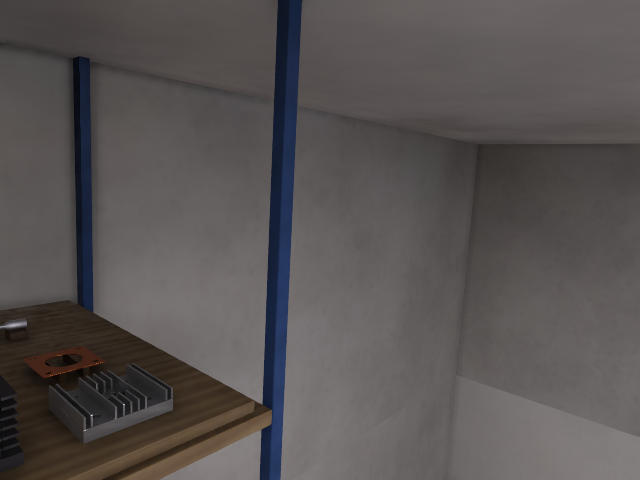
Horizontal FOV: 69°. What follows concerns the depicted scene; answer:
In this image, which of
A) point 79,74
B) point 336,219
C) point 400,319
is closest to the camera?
point 79,74

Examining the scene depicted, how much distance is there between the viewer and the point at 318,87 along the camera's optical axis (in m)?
1.04

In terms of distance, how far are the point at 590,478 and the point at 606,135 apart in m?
1.50

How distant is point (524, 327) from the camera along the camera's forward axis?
219.9cm

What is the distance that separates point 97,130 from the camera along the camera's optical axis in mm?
928

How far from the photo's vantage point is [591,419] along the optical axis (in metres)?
2.04

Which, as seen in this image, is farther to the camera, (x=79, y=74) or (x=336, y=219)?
(x=336, y=219)

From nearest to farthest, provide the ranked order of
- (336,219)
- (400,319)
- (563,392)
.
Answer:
(336,219) → (400,319) → (563,392)

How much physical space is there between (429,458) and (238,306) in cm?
161.4

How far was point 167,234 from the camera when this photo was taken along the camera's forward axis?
107.4 centimetres

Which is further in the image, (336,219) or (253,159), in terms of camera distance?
(336,219)

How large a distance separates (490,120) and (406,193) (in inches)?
19.30

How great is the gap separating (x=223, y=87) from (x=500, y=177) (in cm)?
157.2

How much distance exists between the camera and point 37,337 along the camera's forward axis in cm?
71.0

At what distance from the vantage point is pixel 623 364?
194.1 cm

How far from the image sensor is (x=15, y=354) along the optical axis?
64.4cm

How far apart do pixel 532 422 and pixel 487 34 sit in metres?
2.11

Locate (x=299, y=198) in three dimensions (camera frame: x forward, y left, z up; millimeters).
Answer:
(1388, 62, 124)

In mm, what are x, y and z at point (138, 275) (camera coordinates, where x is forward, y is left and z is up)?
(1034, 406, -79)

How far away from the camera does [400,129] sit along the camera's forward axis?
1748mm

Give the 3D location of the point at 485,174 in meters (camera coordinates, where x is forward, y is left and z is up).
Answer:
(2.273, -0.813, 0.322)

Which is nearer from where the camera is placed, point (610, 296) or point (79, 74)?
point (79, 74)

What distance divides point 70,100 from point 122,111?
0.10 m
